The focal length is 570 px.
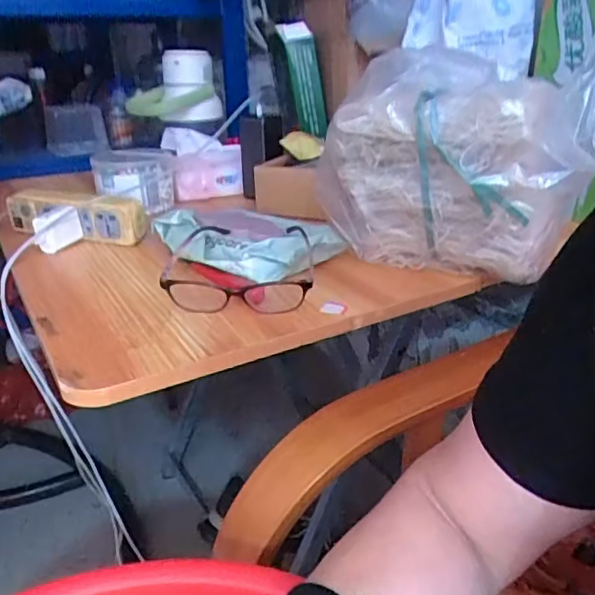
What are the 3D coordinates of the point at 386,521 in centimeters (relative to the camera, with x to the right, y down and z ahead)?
(5.7, 14.3, 36.4)

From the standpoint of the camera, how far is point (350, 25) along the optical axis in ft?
3.129

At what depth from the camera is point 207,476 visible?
138.9 cm

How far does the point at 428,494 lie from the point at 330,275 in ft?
0.944

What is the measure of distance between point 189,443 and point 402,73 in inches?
40.34

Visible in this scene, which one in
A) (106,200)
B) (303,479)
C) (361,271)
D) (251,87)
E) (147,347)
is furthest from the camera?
(251,87)

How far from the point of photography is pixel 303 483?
0.528 metres

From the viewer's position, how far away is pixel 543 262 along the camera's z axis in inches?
23.20

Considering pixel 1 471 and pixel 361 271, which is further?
pixel 1 471

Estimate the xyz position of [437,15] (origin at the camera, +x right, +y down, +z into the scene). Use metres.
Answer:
(0.201, -0.404, 0.818)

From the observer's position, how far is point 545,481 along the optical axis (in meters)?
0.302

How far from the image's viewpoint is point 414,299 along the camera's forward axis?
0.560 m

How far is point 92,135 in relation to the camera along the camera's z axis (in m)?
1.806

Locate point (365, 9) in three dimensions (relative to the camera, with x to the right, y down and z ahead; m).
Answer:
(0.114, -0.482, 0.956)

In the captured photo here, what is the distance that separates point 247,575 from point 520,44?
76.6 centimetres

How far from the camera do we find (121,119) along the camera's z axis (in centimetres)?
187.3

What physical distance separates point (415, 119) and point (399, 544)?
396mm

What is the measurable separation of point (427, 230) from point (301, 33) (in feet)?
1.478

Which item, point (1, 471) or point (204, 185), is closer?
point (204, 185)

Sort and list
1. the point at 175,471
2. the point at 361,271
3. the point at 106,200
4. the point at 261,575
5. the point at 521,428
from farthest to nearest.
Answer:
the point at 175,471 > the point at 106,200 > the point at 361,271 > the point at 261,575 > the point at 521,428

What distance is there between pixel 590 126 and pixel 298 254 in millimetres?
303

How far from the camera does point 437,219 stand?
58.2cm
